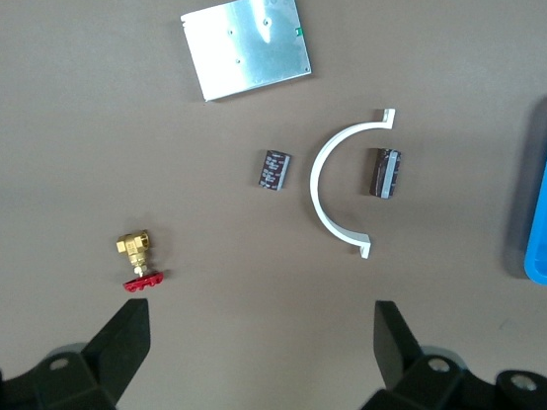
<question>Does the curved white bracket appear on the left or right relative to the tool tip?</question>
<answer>To center on the curved white bracket, the arm must translate right.</answer>
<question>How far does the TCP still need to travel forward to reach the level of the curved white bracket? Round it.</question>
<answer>Only counting the approach direction, the curved white bracket is forward of the fingertip plane by 0.34 m.</answer>
